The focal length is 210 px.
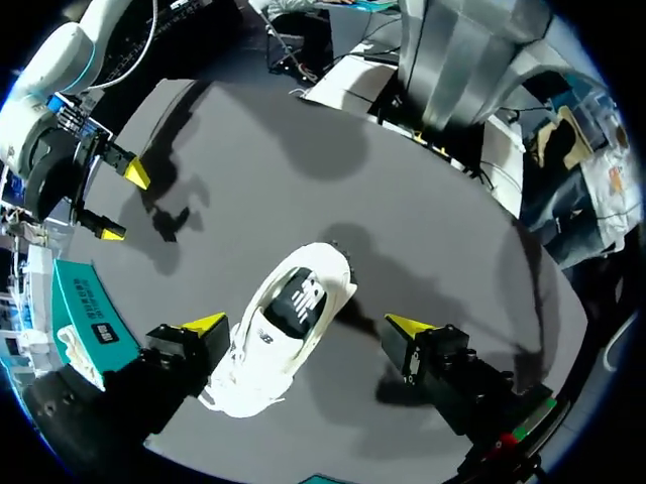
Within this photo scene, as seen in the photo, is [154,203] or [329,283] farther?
[154,203]

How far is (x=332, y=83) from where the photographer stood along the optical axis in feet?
1.99

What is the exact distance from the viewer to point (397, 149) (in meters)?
0.31

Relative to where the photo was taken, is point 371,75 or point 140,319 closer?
point 140,319

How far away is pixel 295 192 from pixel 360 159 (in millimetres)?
114

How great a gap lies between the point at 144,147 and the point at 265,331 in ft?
1.81

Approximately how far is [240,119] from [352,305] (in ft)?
1.27

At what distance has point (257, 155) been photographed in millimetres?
332

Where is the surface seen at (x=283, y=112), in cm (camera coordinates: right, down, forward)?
(-5.8, -23.8, 34.4)

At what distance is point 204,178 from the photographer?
33.9 centimetres

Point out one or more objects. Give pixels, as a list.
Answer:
- sneaker (288,338)

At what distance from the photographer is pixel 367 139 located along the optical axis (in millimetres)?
316

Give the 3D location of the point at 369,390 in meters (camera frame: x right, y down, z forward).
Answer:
(0.083, 0.223, 0.251)

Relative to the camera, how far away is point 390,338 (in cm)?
9.5

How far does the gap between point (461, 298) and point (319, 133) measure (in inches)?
13.76

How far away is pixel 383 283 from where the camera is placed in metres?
0.28

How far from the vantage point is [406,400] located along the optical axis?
240mm
